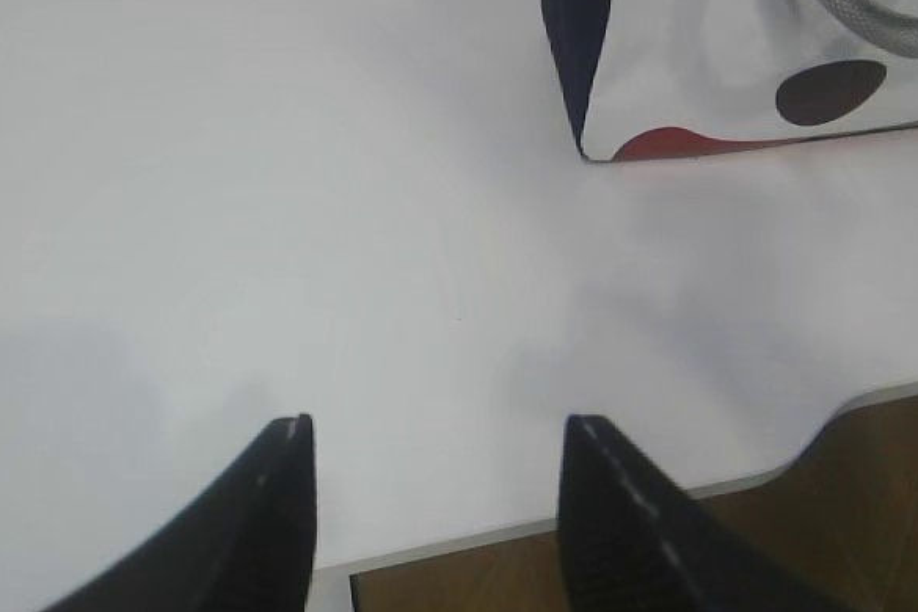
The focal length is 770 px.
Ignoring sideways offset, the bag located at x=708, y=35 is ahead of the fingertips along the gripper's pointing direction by 26 centimetres.
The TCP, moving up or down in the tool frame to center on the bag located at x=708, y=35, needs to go 5 centimetres up.
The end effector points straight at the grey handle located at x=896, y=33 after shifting 18 centimetres to the right and 5 centimetres up.
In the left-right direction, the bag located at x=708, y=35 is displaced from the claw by 12 centimetres to the right.
